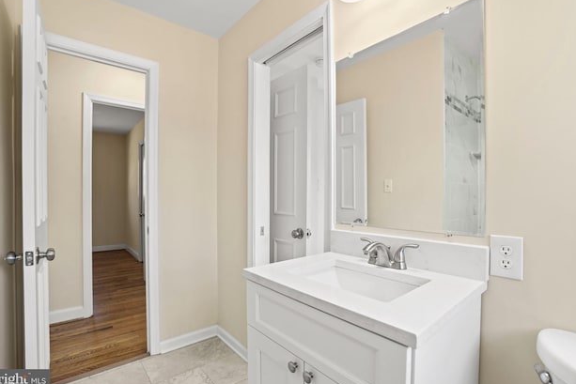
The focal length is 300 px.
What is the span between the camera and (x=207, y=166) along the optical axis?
8.01ft

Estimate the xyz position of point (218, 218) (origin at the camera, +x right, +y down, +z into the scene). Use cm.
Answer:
(-58, 22, 249)

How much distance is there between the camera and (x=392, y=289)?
1.08m

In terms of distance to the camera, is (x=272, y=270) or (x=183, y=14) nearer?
(x=272, y=270)

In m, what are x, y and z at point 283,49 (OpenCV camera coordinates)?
(-0.03, -0.88, 1.84)

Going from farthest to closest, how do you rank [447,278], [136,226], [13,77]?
[136,226], [13,77], [447,278]

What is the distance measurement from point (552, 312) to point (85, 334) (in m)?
2.99

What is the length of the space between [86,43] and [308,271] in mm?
2005

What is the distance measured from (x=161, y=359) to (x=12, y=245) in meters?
1.18

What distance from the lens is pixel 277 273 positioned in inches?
41.5

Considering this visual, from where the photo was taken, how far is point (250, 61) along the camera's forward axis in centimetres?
206

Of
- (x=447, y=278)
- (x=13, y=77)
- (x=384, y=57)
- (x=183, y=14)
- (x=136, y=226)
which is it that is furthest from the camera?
(x=136, y=226)

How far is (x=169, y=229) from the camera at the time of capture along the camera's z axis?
2.24 m

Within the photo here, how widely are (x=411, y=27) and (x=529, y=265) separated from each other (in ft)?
3.03

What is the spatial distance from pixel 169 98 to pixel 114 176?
4685 mm

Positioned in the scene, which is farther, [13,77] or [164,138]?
[164,138]

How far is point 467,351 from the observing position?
907mm

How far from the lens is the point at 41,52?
1.46m

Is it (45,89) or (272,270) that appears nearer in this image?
(272,270)

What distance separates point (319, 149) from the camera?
81.7 inches

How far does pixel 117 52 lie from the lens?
2025 millimetres

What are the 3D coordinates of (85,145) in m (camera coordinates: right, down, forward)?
(-1.89, -0.44, 2.78)

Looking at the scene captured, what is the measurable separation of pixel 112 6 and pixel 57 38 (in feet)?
1.41
